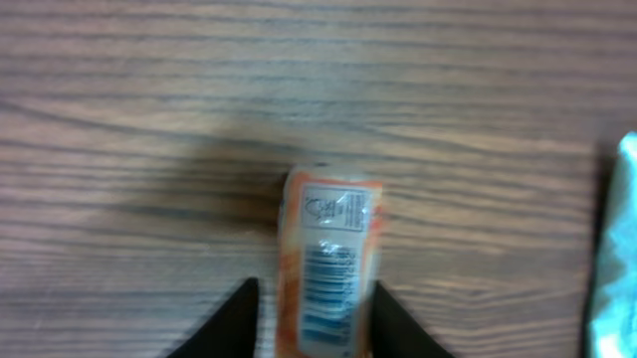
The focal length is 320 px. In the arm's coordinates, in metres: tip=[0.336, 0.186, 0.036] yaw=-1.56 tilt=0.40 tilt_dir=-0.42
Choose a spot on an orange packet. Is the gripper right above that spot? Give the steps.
Orange packet: pixel (330, 205)
Spot straight below the gripper: (314, 296)
Gap right in the picture ~ 0.001 m
Gap up in the picture ~ 0.029 m
Picture right, in the arm's axes = (cos(yaw), sin(yaw)) = (cos(-1.56), sin(-1.56)) = (0.011, -1.000)
Picture up, in the arm's axes = (-sin(yaw), cos(yaw)) = (1.000, 0.011)
Move = gap right * picture right + gap up * picture up = 0.001 * (0.011, -1.000) + 0.029 * (1.000, 0.011) = (0.029, -0.001) m
Goal = tip + move = (0.336, 0.186) + (0.029, -0.001) = (0.365, 0.185) m
Distance to move = sqrt(0.029**2 + (-0.001)**2) = 0.029 m
Lined up (within 0.02 m)? 0.029 >= 0.02, so no
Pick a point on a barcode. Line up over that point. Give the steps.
Barcode: pixel (330, 279)
Spot straight below the gripper: (314, 296)
Gap right in the picture ~ 0.001 m
Gap up in the picture ~ 0.011 m
Picture right, in the arm's axes = (cos(yaw), sin(yaw)) = (cos(-1.56), sin(-1.56)) = (0.011, -1.000)
Picture up, in the arm's axes = (-sin(yaw), cos(yaw)) = (1.000, 0.011)
Move = gap right * picture right + gap up * picture up = 0.001 * (0.011, -1.000) + 0.011 * (1.000, 0.011) = (0.011, -0.001) m
Goal = tip + move = (0.336, 0.186) + (0.011, -0.001) = (0.347, 0.185) m
Distance to move = sqrt(0.011**2 + (-0.001)**2) = 0.011 m
Already lined up (within 0.02 m)? 0.011 < 0.02, so yes
